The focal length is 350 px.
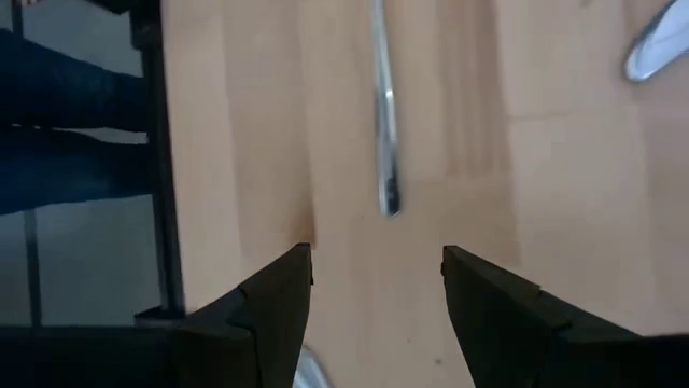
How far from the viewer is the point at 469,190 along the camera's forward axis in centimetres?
15.2

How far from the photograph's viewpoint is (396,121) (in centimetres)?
16.2

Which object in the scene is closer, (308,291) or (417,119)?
(308,291)

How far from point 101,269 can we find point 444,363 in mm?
1229

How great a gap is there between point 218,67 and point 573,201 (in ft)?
0.616

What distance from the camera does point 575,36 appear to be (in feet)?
0.449

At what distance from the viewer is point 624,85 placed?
0.132 meters

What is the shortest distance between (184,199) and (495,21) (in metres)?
0.186

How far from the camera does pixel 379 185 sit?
0.165 m

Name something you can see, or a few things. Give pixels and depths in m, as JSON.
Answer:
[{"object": "slim utensil handle", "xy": [384, 120], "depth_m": 0.163}]

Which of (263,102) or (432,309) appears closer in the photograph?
(432,309)

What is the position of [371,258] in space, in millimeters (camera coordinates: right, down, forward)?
(12, 30, 168)

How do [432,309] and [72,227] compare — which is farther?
[72,227]

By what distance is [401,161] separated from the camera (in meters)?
0.162

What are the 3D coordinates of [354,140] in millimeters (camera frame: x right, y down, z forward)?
(4, -27, 169)

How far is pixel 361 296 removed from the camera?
0.170m

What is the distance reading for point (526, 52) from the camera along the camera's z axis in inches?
5.62

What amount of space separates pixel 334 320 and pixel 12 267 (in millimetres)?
1568
